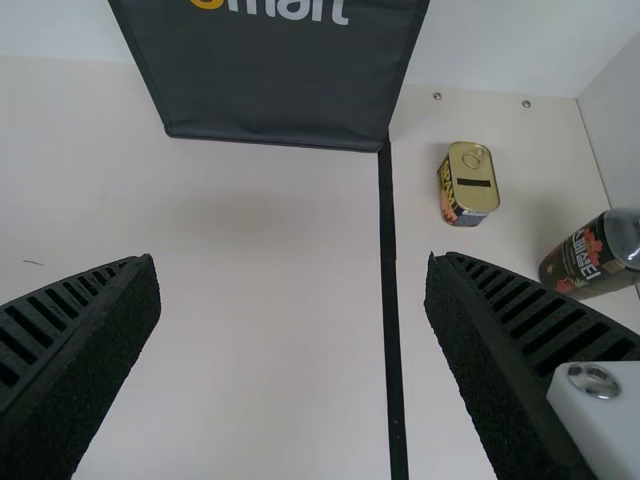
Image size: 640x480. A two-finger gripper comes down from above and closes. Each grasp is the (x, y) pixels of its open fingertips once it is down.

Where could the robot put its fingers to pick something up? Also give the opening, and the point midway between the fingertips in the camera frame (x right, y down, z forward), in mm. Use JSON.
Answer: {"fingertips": [[436, 216], [500, 209]], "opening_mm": 87, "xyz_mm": [185, -33, 491]}

